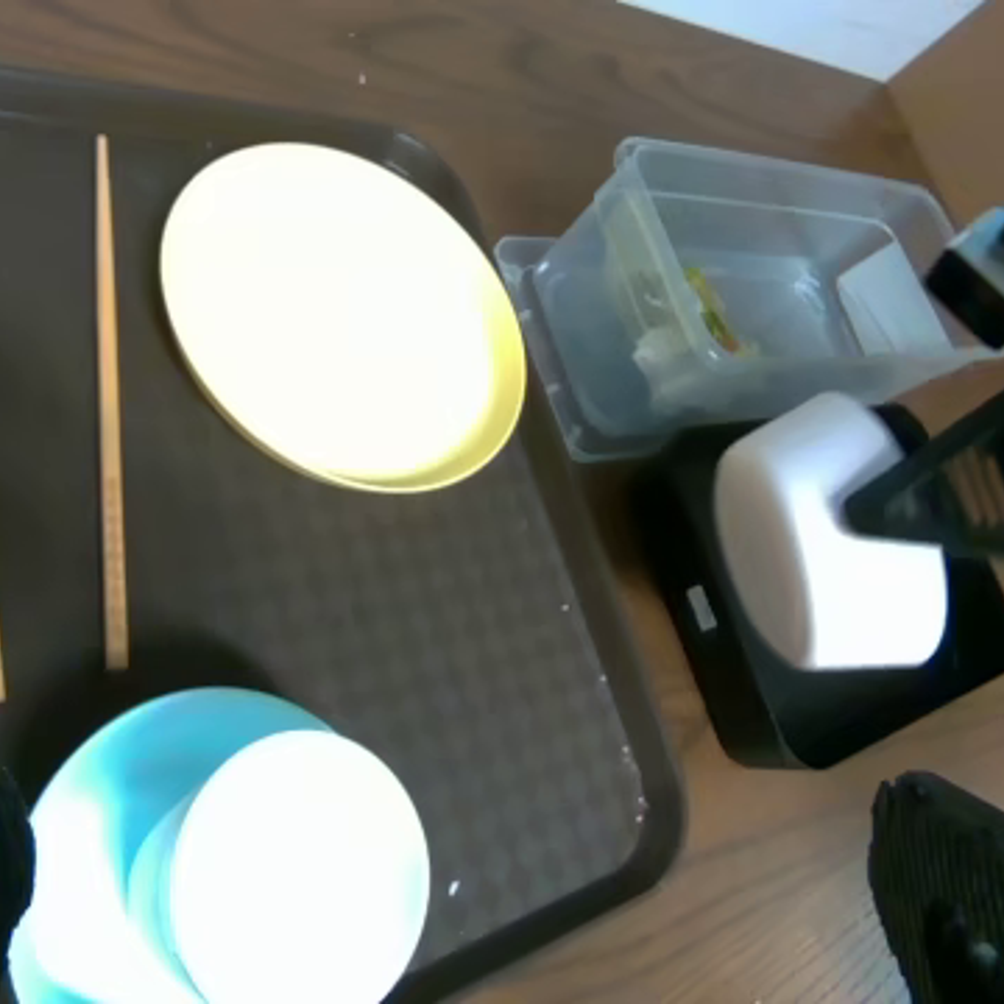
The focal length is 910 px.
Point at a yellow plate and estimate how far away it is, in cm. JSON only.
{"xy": [336, 294], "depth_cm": 43.8}
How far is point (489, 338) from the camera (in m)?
0.471
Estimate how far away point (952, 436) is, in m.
0.309
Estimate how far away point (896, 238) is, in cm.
63.7
